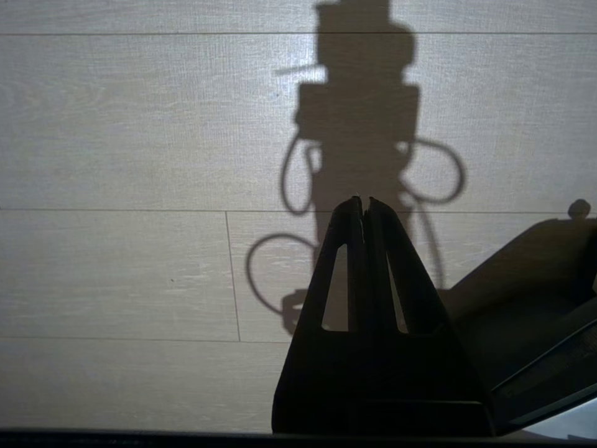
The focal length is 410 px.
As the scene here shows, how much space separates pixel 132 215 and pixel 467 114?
406 mm

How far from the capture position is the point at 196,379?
1.956 ft

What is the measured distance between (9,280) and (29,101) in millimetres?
246

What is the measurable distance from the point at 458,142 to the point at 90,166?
0.420m

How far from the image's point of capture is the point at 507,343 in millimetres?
395

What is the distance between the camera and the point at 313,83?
1.413 ft

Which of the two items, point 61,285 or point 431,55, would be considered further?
point 61,285

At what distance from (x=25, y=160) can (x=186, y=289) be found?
0.238 metres

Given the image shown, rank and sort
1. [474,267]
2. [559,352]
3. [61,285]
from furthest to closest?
[61,285] → [474,267] → [559,352]

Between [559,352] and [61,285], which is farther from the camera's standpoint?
[61,285]

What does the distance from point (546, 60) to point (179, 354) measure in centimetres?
57.7

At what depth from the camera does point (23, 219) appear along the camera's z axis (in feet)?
1.725

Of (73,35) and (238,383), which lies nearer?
(73,35)

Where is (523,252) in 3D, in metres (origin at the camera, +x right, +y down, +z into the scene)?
(0.276, 0.035, 0.479)

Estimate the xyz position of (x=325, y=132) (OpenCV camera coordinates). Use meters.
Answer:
(0.031, -0.101, 0.448)

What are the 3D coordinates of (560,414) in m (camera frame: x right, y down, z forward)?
(0.189, 0.137, 0.276)

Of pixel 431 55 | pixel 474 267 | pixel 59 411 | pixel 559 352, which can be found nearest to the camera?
pixel 559 352

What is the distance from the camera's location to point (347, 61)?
0.419 m

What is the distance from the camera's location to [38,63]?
452mm

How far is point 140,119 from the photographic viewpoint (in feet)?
1.518

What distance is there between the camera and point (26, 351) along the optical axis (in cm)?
60.8

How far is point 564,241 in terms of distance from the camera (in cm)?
46.8

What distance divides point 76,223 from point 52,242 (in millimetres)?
47
